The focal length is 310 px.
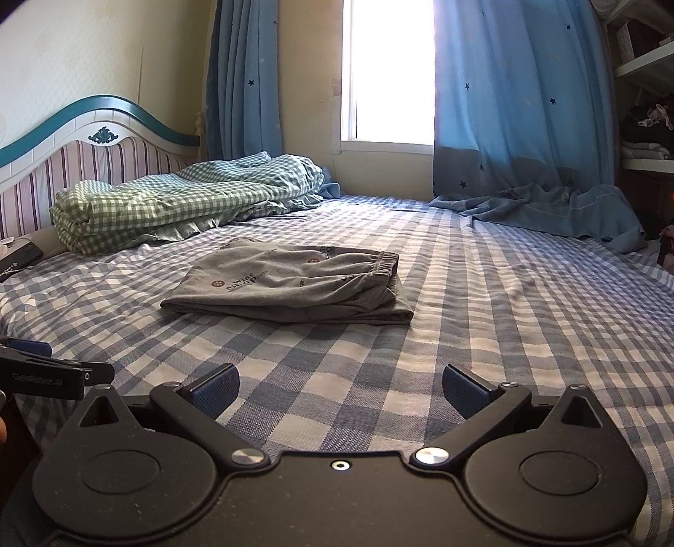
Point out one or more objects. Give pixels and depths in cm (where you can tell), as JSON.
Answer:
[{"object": "elastic waistband", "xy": [386, 263], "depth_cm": 39.9}, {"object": "star-print curtain", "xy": [518, 93], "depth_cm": 110.3}, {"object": "blue cloth", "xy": [548, 206], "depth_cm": 106.7}, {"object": "bright window", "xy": [388, 72]}]

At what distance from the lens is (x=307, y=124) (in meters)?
1.497

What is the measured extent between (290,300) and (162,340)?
13.8 centimetres

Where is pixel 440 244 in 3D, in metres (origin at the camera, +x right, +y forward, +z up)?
(0.221, 0.672, 0.100)

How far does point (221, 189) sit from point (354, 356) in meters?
0.758

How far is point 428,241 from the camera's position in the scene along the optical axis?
69.1 cm

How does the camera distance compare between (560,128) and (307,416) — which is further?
(560,128)

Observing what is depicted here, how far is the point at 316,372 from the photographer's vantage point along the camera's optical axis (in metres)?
0.246

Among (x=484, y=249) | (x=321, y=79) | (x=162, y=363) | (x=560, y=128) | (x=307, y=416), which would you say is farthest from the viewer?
(x=321, y=79)

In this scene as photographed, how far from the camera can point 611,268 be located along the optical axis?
21.51 inches

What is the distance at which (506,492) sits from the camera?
4.1 centimetres

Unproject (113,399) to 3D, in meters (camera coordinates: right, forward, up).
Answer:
(-0.064, 0.067, -0.031)

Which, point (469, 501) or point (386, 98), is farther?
point (386, 98)

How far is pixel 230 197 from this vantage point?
826mm

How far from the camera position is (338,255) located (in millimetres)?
434

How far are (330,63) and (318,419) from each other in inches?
67.14

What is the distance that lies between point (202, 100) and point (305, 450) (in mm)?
1972

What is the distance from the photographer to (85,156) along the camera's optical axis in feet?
2.943
